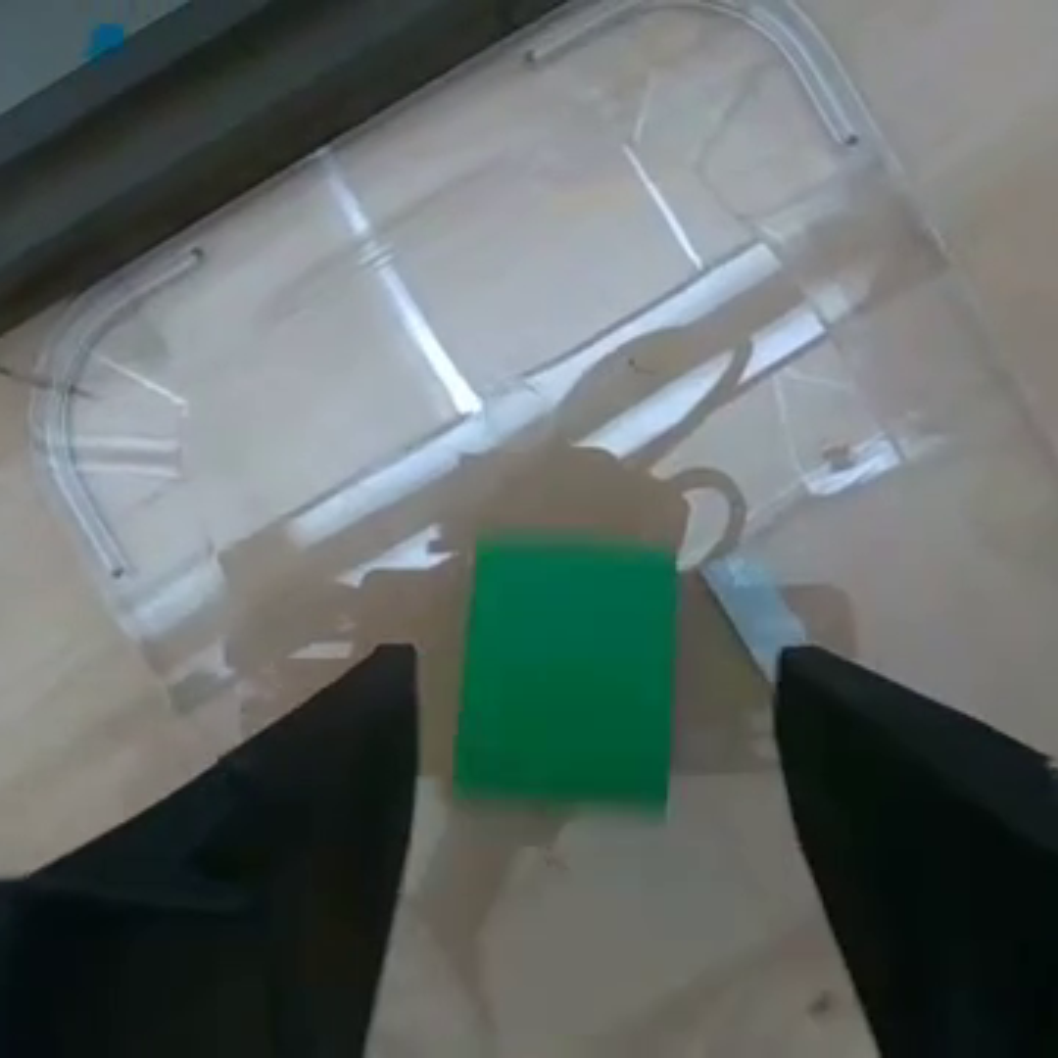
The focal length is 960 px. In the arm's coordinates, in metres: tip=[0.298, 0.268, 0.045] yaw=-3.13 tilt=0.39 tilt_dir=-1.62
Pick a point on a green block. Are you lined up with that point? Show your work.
Green block: pixel (568, 686)
Where the gripper would land: (577, 684)
Offset right in the picture ≈ -0.001 m
Offset up in the picture ≈ 0.000 m
Picture right, in the arm's axes = (cos(yaw), sin(yaw)) = (cos(-3.13), sin(-3.13)) = (-1.000, -0.012)
Picture up, in the arm's axes = (-sin(yaw), cos(yaw)) = (0.012, -1.000)
Move = offset right × picture right + offset up × picture up = -0.001 × (-1.000, -0.012) + 0.000 × (0.012, -1.000) = (0.001, 0.000) m
Goal = tip + move = (0.298, 0.268) + (0.001, 0.000) = (0.299, 0.268) m
Length of the move = √(0.001² + 0.000²) = 0.001 m
Lined up (within 0.02 m)? 0.001 < 0.02, so yes
